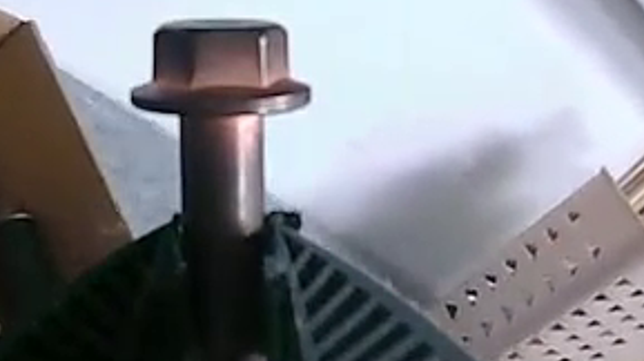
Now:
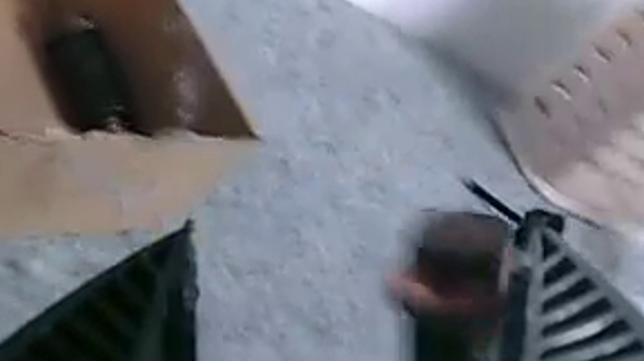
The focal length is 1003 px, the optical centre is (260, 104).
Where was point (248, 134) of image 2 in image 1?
hidden
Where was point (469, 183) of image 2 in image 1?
out of view
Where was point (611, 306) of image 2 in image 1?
on the gripper
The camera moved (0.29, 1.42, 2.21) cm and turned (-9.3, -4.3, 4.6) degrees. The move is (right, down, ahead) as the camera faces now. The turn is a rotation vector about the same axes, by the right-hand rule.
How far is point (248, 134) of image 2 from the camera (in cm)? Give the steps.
Match in image 1: hidden, so can't triangulate
Depth by eye ≈ 31.1 cm
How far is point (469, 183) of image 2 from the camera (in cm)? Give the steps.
Match in image 1: out of view, so can't triangulate
Depth by eye ≈ 51.4 cm
